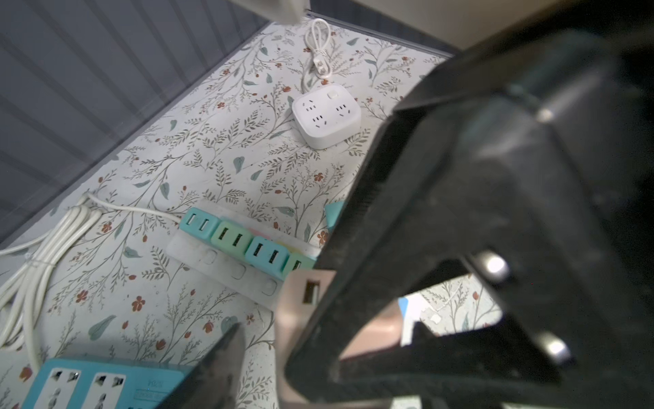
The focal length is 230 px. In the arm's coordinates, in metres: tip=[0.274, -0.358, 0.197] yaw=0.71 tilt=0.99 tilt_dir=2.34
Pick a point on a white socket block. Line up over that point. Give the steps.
White socket block: at (325, 109)
Spot straight below the gripper: (325, 337)
Gap right in the picture ≈ -0.011 m
Gap up in the picture ≈ 0.303 m
Picture right, in the arm's axes = (cos(yaw), sin(yaw)) = (cos(0.71), sin(0.71)) = (0.758, 0.652)
Picture up, in the arm's axes = (-sin(yaw), cos(yaw)) = (-0.652, 0.758)
Move = gap right × picture right + gap up × picture up = -0.011 × (0.758, 0.652) + 0.303 × (-0.652, 0.758) = (-0.206, 0.223) m
Target = tip + move = (0.274, -0.358) + (-0.206, 0.223) = (0.068, -0.135) m
Length of the move = √((-0.206)² + 0.223²) = 0.304 m
Lined up to begin with (within 0.02 m)? 0.304 ≥ 0.02, so no
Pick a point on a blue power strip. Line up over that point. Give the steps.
Blue power strip: at (146, 381)
Spot straight below the gripper: (325, 337)
Gap right in the picture ≈ -0.191 m
Gap up in the picture ≈ -0.029 m
Picture right, in the arm's axes = (cos(yaw), sin(yaw)) = (cos(0.71), sin(0.71)) = (0.758, 0.652)
Picture up, in the arm's axes = (-sin(yaw), cos(yaw)) = (-0.652, 0.758)
Move = gap right × picture right + gap up × picture up = -0.191 × (0.758, 0.652) + (-0.029) × (-0.652, 0.758) = (-0.126, -0.147) m
Target = tip + move = (0.274, -0.358) + (-0.126, -0.147) = (0.148, -0.505) m
Length of the move = √((-0.126)² + (-0.147)²) = 0.194 m
Lined up to begin with (within 0.02 m)? 0.194 ≥ 0.02, so no
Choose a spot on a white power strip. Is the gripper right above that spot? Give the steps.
White power strip: at (219, 266)
Spot straight below the gripper: (325, 337)
Gap right in the picture ≈ -0.139 m
Gap up in the picture ≈ 0.075 m
Picture right, in the arm's axes = (cos(yaw), sin(yaw)) = (cos(0.71), sin(0.71)) = (0.758, 0.652)
Picture up, in the arm's axes = (-sin(yaw), cos(yaw)) = (-0.652, 0.758)
Move = gap right × picture right + gap up × picture up = -0.139 × (0.758, 0.652) + 0.075 × (-0.652, 0.758) = (-0.154, -0.034) m
Target = tip + move = (0.274, -0.358) + (-0.154, -0.034) = (0.120, -0.392) m
Length of the move = √((-0.154)² + (-0.034)²) = 0.158 m
Lined up (within 0.02 m)? 0.158 ≥ 0.02, so no
